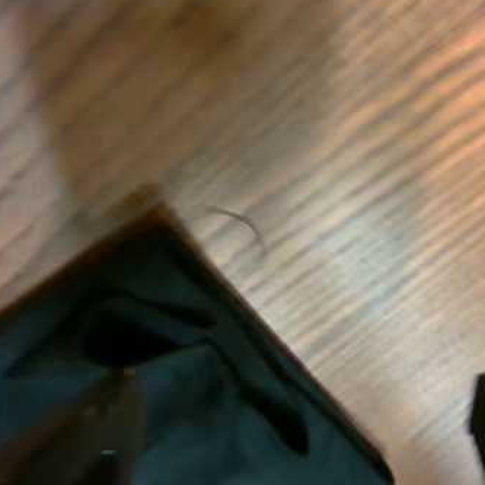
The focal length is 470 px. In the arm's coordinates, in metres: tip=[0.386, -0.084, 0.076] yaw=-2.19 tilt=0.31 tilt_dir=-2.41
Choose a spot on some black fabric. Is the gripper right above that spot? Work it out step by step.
Black fabric: pixel (246, 424)
Spot straight below the gripper: (238, 217)
Error right in the picture ≈ -0.004 m
Error up in the picture ≈ -0.093 m
Picture right, in the arm's axes = (cos(yaw), sin(yaw)) = (cos(-2.19), sin(-2.19)) = (-0.580, -0.814)
Picture up, in the arm's axes = (-sin(yaw), cos(yaw)) = (0.814, -0.580)
Move = error right × picture right + error up × picture up = -0.004 × (-0.580, -0.814) + (-0.093) × (0.814, -0.580) = (-0.073, 0.057) m
Goal = tip + move = (0.386, -0.084) + (-0.073, 0.057) = (0.313, -0.027) m
Distance to move = √((-0.073)² + 0.057²) = 0.093 m
Lined up (within 0.02 m)? 0.093 ≥ 0.02, so no
